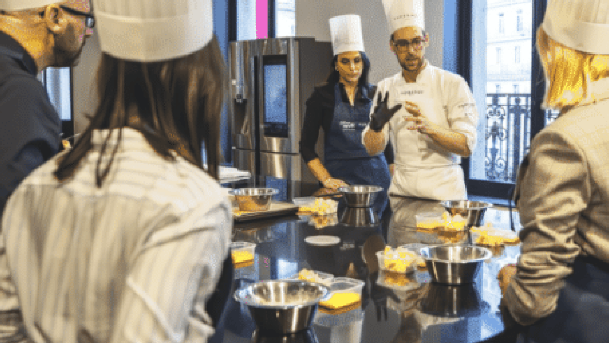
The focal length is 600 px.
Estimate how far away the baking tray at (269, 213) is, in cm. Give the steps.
Endpoints: (233, 217), (298, 206)
Actual span ≈ 24.4 cm
Span in the image = √((298 - 233)² + (217 - 206)²) = 66 px
Depth = focal length × actual span / span in the image = 600 × 24.4 / 66 = 221.8 cm
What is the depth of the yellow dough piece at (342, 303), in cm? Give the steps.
Endpoints: (318, 307), (360, 297)
Actual span ≈ 8.9 cm
Span in the image = √((360 - 318)² + (307 - 297)²) = 43 px
Depth = focal length × actual span / span in the image = 600 × 8.9 / 43 = 124.2 cm
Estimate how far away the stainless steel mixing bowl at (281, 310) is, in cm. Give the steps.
Endpoints: (234, 294), (328, 294)
Actual span ≈ 17.2 cm
Span in the image = 328 - 234 = 94 px
Depth = focal length × actual span / span in the image = 600 × 17.2 / 94 = 109.8 cm
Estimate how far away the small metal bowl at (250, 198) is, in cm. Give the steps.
Endpoints: (229, 195), (277, 192)
Actual span ≈ 17.8 cm
Span in the image = √((277 - 229)² + (195 - 192)²) = 48 px
Depth = focal length × actual span / span in the image = 600 × 17.8 / 48 = 222.5 cm
